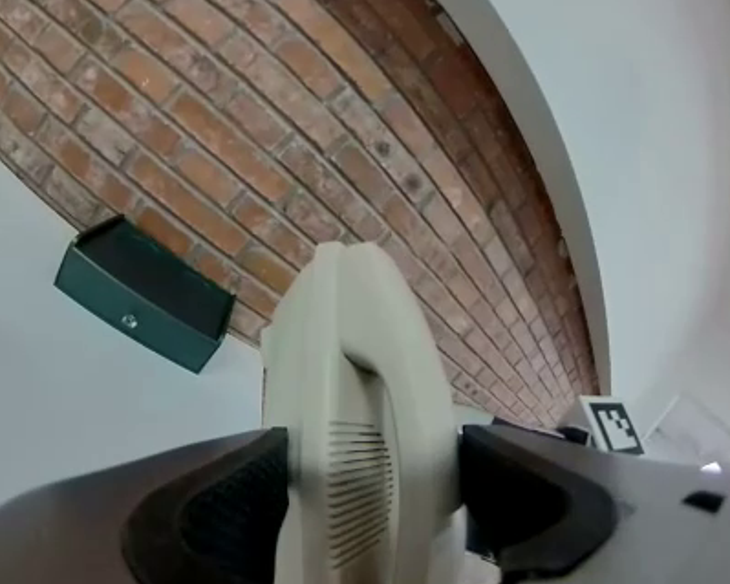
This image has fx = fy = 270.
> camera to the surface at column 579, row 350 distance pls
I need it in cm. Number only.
98.5
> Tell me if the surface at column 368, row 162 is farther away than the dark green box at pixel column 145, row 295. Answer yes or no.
Yes.
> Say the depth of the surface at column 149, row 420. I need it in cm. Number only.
27.4
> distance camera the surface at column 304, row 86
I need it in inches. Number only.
14.7
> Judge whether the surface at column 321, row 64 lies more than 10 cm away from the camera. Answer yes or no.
Yes.
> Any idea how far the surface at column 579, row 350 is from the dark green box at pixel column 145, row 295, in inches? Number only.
55.2
